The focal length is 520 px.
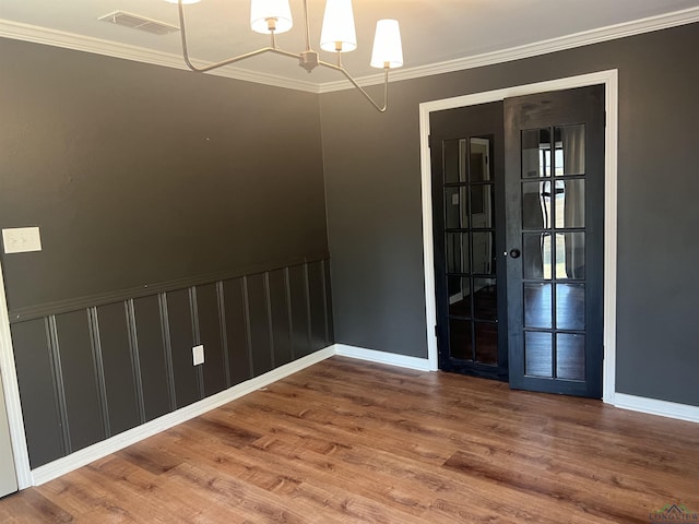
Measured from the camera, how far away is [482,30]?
3037mm

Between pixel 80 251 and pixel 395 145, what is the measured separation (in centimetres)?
241

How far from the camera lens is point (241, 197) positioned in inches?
151

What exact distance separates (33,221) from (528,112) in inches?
119

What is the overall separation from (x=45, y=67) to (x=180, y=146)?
0.87 metres

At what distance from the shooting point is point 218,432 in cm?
330

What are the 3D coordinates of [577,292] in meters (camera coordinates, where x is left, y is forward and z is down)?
(-1.52, 3.48, 0.20)

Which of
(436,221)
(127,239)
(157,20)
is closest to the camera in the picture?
(157,20)

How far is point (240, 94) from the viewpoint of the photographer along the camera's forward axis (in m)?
3.80

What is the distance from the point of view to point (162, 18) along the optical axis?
2.61m

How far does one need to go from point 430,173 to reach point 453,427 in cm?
187

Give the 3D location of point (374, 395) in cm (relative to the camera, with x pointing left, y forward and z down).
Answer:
(-18, 380, 98)

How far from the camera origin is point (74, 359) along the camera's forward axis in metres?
2.91

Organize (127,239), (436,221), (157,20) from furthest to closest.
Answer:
1. (436,221)
2. (127,239)
3. (157,20)

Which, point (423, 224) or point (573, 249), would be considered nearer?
point (573, 249)

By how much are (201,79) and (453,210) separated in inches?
79.8

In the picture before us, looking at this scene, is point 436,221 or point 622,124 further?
point 436,221

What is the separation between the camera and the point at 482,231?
383 cm

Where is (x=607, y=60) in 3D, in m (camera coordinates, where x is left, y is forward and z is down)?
(-1.59, 3.20, -1.24)

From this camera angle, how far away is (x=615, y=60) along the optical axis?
318 cm

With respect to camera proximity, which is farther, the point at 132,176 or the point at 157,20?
the point at 132,176

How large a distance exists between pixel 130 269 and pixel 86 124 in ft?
2.82

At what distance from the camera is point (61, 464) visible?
2.88 meters
